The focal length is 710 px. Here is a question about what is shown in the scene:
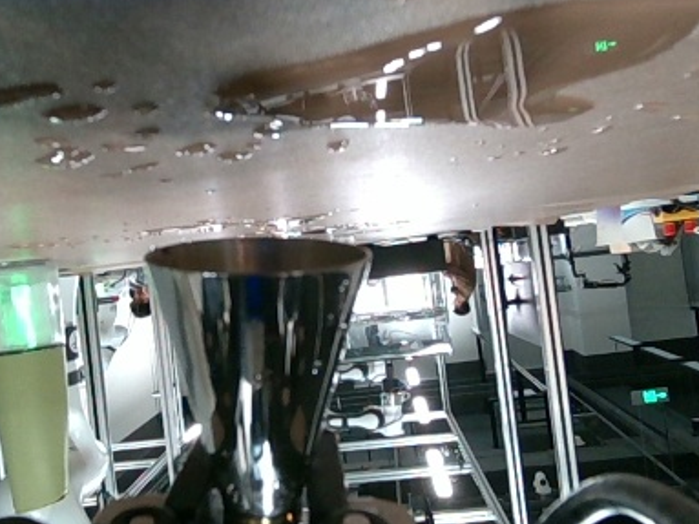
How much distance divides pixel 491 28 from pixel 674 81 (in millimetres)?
70

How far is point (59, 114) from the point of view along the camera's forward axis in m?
0.108

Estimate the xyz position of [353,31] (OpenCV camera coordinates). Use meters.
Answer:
(0.000, -0.029, 0.087)

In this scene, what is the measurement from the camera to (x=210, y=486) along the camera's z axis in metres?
0.136

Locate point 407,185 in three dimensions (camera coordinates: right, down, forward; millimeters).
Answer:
(26, -34, 317)

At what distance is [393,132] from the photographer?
165 millimetres

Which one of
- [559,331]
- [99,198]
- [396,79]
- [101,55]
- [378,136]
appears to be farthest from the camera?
[559,331]

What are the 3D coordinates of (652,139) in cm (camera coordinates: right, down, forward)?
(10.5, -4.3, 24.9)

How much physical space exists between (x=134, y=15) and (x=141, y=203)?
0.186 meters

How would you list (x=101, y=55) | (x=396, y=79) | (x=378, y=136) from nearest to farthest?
(x=101, y=55), (x=396, y=79), (x=378, y=136)

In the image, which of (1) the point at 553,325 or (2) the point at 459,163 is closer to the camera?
(2) the point at 459,163

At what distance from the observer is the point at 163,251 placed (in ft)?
0.434

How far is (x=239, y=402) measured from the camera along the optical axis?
124 millimetres

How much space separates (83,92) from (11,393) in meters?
0.633

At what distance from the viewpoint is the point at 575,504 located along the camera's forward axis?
0.169 metres

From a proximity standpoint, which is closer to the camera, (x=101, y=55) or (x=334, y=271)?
(x=101, y=55)

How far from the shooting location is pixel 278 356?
12.1 cm

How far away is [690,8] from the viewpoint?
9.5cm

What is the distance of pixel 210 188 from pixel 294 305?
121 mm

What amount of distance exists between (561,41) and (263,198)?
200mm

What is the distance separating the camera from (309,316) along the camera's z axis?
0.121 metres

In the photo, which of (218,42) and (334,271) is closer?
(218,42)
